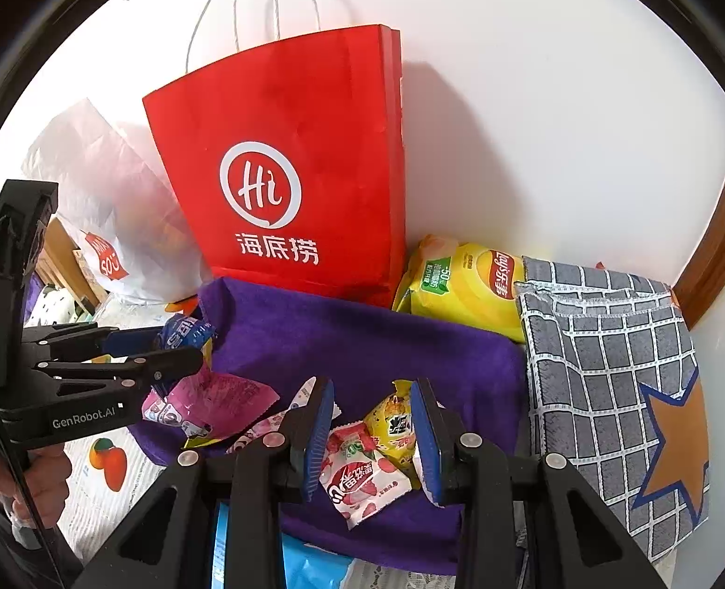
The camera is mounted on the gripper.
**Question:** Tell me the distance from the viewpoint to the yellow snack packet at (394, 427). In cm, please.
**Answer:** 17.5 centimeters.

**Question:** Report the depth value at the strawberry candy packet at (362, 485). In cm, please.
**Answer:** 16.2 centimeters.

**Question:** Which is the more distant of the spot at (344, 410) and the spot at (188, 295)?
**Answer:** The spot at (188, 295).

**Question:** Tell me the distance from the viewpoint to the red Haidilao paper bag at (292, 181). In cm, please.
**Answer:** 20.5 centimeters.

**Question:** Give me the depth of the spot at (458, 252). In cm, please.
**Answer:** 29.9 centimeters.

